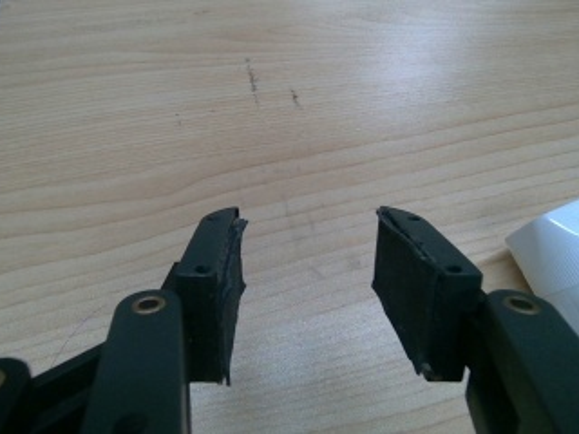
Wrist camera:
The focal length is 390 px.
[request] How far does the surface at (484, 416) lie from the point of view of this shot? Use centimeters.
[reply] 6.9
[request] Compute the norm of the vector from the surface at (351, 380) to the surface at (342, 246). Use centimeters.
[reply] 5.4
[request] what is distance of the surface at (489, 170) to the camera
Use centimeters.
[reply] 19.5
[request] how far is it the surface at (489, 170) to the surface at (114, 281)
Use centimeters.
[reply] 17.9
[request] Please tell me the depth of the surface at (342, 246) as seen from the camera. Use centimeters.
[reply] 16.9
[request] Of the surface at (91, 273) and the surface at (288, 409), which is a longer way from the camera?
[reply] surface at (91, 273)
[request] Please determine how far apart the surface at (91, 273) and the surface at (288, 409) are. Use centimeters.
[reply] 9.4
[request] Say the depth of the surface at (114, 281). Use centimeters.
[reply] 15.5
